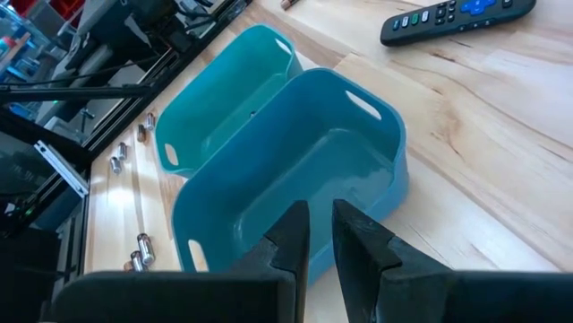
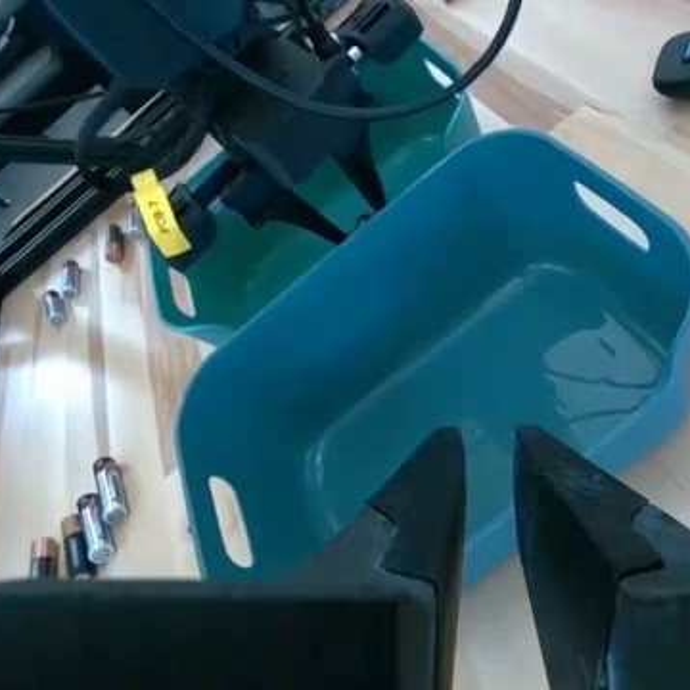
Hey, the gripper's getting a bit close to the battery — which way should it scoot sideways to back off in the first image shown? right
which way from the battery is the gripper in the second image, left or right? right
